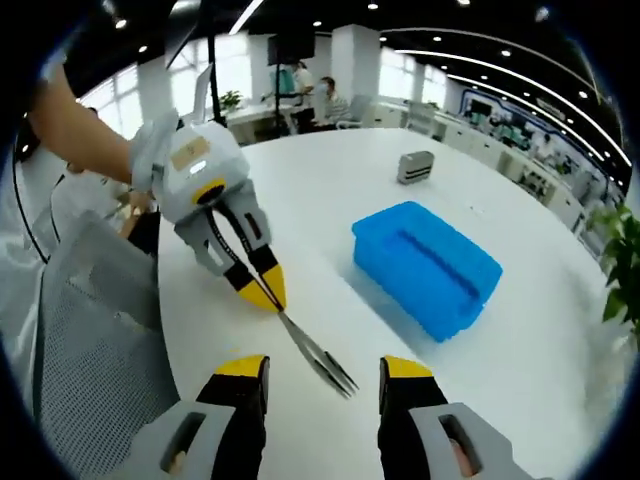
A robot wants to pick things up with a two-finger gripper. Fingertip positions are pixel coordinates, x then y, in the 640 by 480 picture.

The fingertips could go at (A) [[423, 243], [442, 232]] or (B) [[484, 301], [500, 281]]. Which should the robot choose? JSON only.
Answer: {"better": "A", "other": "finger_hits_object"}

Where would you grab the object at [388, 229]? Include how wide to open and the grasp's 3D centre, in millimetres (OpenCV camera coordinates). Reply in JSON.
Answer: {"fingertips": [[466, 302], [481, 318]], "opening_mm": 26, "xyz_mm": [166, 61, 184]}

